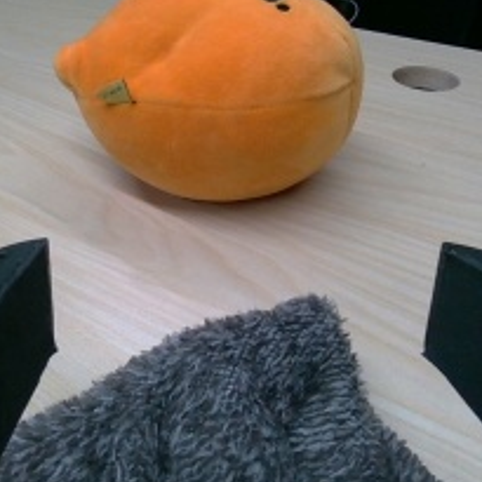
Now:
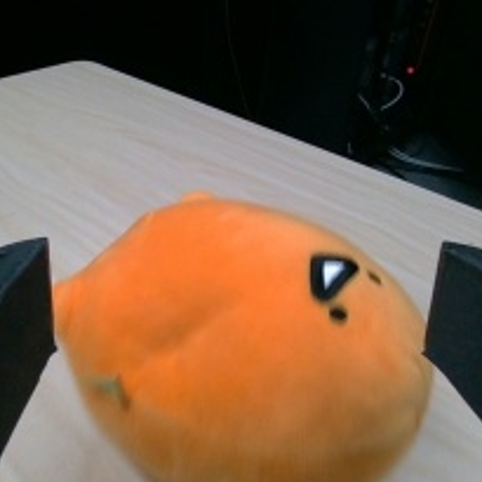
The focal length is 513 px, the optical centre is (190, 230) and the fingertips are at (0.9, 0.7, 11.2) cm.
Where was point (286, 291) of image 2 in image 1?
out of view
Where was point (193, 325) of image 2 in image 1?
[176, 36]
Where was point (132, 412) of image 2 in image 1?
[138, 105]
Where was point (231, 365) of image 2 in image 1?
[207, 48]
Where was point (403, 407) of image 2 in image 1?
[337, 70]
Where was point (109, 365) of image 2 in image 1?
[114, 76]
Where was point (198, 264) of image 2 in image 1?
out of view
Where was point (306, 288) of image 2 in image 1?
out of view
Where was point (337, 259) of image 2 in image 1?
out of view
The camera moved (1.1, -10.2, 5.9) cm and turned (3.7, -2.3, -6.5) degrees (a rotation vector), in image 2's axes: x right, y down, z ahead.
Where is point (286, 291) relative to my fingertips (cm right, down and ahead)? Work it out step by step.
Same point in image 1: out of view, so can't triangulate
Depth ≈ 16.8 cm
Right of the camera = (x − centre x) × depth / focal length = (286 − 190) × 16.8 / 513 = 3.1 cm
Down from the camera = (y − centre y) × depth / focal length = (291 − 230) × 16.8 / 513 = 2.0 cm
From the fingertips = (right, down, depth) − fingertips = (3.1, 2.0, 16.8) − (0.9, 0.7, 11.2) = (2.2, 1.3, 5.6) cm
Between the fingers? no
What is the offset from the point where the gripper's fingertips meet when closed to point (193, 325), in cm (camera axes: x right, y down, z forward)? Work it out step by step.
Same point in image 1: (176, 36)
Lens distortion: small
Without the rotation = (176, 36) rotated by (-3.7, 2.3, 6.5) degrees = (216, 74)
Parallax in y = 74 − 325 = -251 px
Pixels from centre = 74 − 230 = -156 px
Depth = (focal length × move down − pixels from centre × move ahead) / parallax = (513 × (-10.2) − (-156) × 5.9) / (-251) = (-5232.6 − (-920.4)) / (-251) = -4312.2 / (-251) = 17.2 cm
Right of the camera = (x − centre x) × depth / focal length = (193 − 190) × 17.2 / 513 = 0.1 cm
Down from the camera = (y − centre y) × depth / focal length = (325 − 230) × 17.2 / 513 = 3.2 cm
From the fingertips = (right, down, depth) − fingertips = (0.1, 3.2, 17.2) − (0.9, 0.7, 11.2) = (-0.8, 2.5, 6.0) cm
Between the fingers? no
